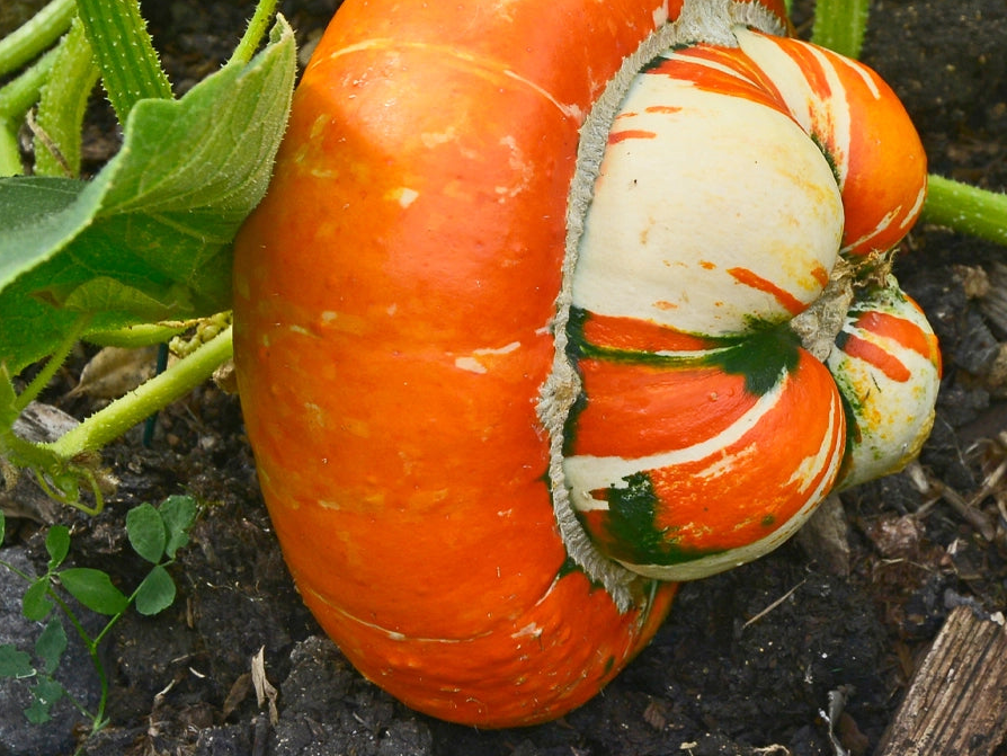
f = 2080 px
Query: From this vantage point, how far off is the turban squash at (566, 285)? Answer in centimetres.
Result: I'd estimate 54.8 centimetres.
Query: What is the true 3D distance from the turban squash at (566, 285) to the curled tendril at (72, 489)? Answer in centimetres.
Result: That's roughly 16.7 centimetres.
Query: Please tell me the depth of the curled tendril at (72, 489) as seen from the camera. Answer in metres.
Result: About 0.611 metres from the camera.
